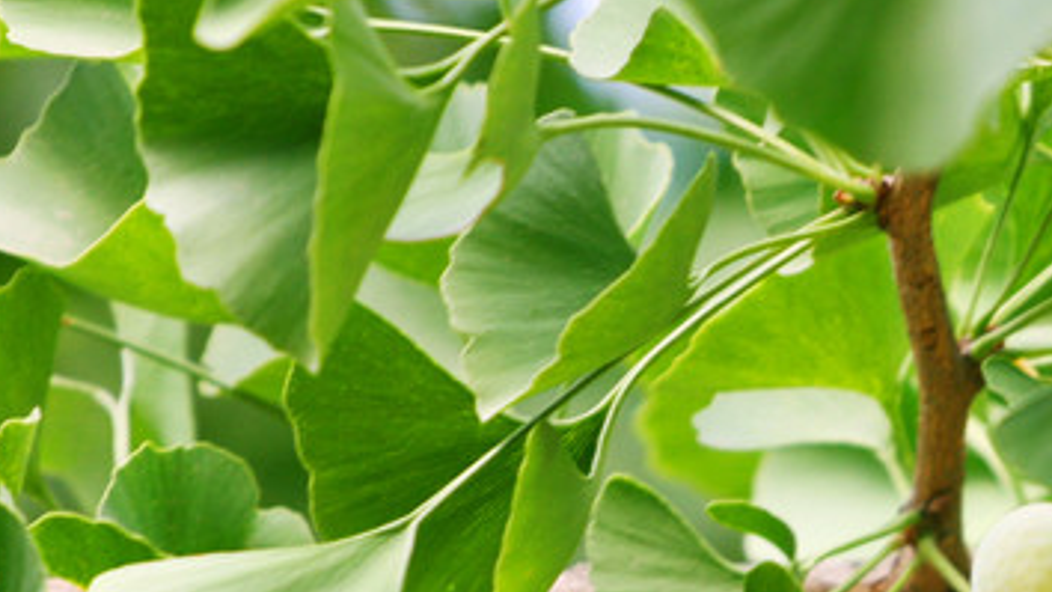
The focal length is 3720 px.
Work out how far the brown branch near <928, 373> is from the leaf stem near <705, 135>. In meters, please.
0.052 meters.
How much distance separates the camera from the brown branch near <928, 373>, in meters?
0.589 meters.
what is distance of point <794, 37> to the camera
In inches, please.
18.2 inches.
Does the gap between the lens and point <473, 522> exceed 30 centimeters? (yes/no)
Yes.
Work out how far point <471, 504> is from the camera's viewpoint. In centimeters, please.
58.4 centimeters.
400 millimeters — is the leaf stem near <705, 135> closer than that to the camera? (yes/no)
No.
